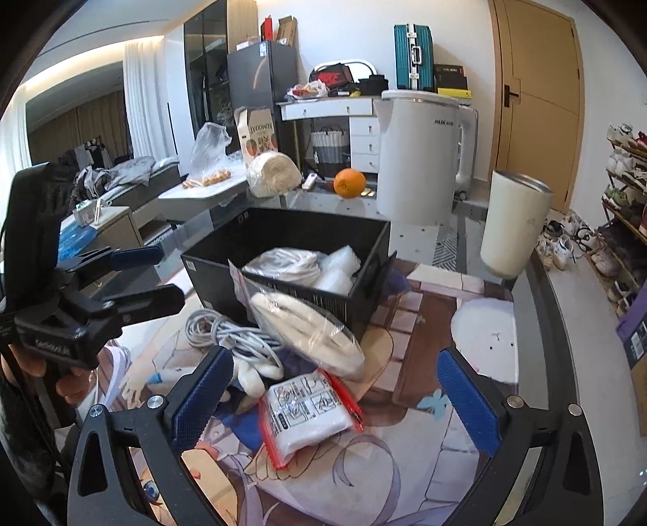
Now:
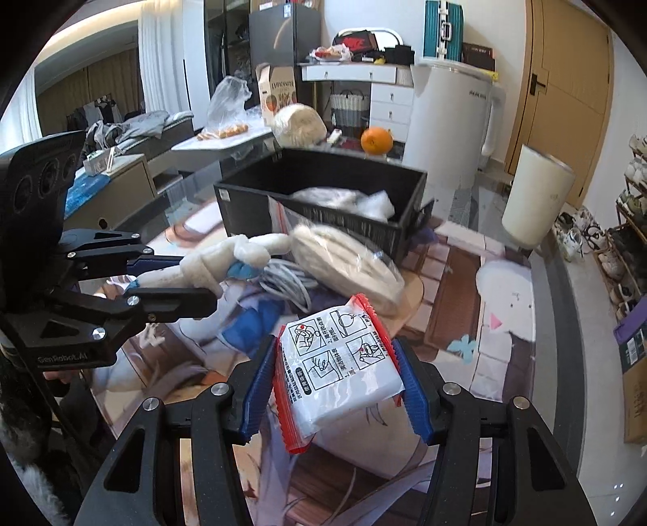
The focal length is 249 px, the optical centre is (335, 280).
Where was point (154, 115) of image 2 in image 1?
[141, 162]
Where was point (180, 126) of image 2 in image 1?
[166, 173]
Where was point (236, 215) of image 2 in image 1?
[204, 282]
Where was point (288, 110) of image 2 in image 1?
[262, 159]
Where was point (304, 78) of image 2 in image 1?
[284, 117]
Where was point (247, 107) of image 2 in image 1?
[228, 153]
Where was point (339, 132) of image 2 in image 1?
[314, 176]
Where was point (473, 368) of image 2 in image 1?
[445, 424]
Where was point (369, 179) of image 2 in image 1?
[331, 236]
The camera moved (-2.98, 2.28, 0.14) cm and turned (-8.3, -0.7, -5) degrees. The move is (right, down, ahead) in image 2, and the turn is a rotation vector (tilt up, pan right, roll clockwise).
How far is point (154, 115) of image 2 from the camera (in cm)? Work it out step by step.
In image 1: (141, 162)
Lens distortion: too large to triangulate
Depth by eye ≈ 130.8 cm
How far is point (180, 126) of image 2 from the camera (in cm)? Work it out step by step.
In image 1: (166, 173)
Lens distortion: too large to triangulate
Depth by eye ≈ 135.2 cm
